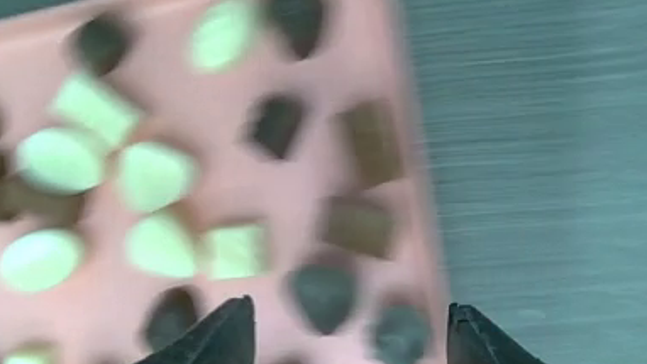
the chocolate at (x=361, y=227) width (real):
0.033 m
